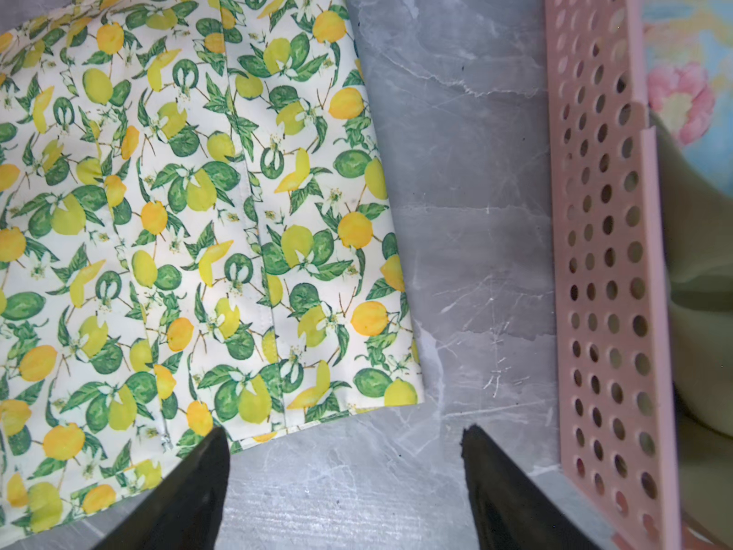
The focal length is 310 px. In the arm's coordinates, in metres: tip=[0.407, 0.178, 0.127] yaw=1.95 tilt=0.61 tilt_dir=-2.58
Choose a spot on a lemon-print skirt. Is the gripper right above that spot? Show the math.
Lemon-print skirt: at (161, 283)
Going straight down, the gripper lands at: (362, 376)
Offset right in the picture ≈ -0.131 m
Offset up in the picture ≈ 0.054 m
Picture right, in the arm's axes = (cos(yaw), sin(yaw)) = (cos(1.95), sin(1.95)) = (-0.370, 0.929)
Picture up, in the arm's axes = (-sin(yaw), cos(yaw)) = (-0.929, -0.370)
Move = offset right × picture right + offset up × picture up = -0.131 × (-0.370, 0.929) + 0.054 × (-0.929, -0.370) = (-0.002, -0.142) m
New position = tip + move = (0.407, 0.178) + (-0.002, -0.142) = (0.405, 0.036) m
Length of the move = √((-0.002)² + (-0.142)²) = 0.142 m
Lined up (within 0.02 m)? 0.142 ≥ 0.02, so no
